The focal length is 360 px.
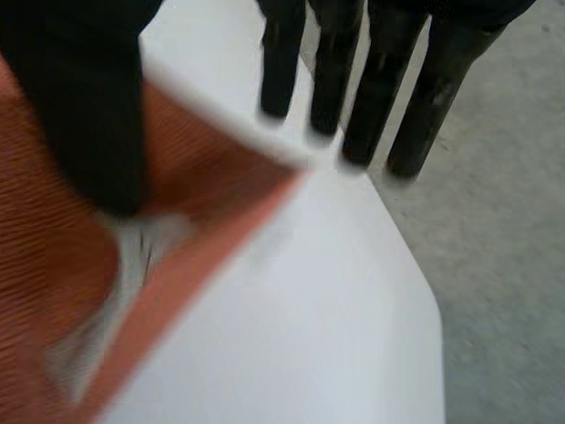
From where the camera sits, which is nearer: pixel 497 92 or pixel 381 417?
pixel 381 417

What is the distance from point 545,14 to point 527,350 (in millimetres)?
459

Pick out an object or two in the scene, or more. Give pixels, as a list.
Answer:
- small white label (133, 258)

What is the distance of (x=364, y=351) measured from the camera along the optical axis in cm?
27.7

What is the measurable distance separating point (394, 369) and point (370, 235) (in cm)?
15.1

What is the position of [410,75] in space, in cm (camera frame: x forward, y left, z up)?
(48.1, -17.2, 18.3)

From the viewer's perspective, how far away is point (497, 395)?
583 millimetres

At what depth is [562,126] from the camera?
1.445 feet

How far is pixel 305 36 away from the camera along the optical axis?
0.516m

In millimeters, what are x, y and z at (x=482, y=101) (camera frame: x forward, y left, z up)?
(463, -257, 142)

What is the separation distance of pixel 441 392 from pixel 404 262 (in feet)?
0.535

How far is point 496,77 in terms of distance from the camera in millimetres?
449

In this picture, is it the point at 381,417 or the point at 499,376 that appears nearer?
the point at 381,417

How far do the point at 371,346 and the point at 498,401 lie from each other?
17.77 inches

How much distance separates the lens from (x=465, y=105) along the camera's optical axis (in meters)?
0.472

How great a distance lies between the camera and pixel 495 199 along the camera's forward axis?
49.4 cm

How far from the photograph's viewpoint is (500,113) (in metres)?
0.460

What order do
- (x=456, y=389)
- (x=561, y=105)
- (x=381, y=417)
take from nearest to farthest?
(x=381, y=417)
(x=561, y=105)
(x=456, y=389)
